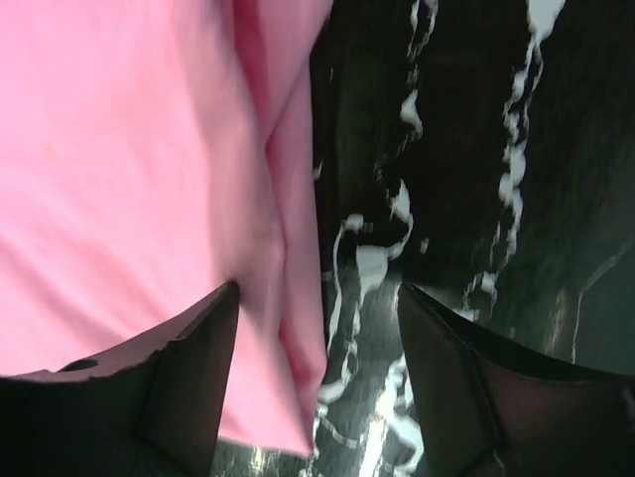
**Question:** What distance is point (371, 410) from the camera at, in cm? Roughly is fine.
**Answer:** 19 centimeters

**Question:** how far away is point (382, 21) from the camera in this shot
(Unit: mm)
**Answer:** 129 millimeters

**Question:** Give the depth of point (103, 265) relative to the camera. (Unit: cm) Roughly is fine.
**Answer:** 17 centimeters

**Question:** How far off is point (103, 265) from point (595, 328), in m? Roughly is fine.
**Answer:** 0.20 meters

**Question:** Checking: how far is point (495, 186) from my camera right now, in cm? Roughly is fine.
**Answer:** 14 centimeters

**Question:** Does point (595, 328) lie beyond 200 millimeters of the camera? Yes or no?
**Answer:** No

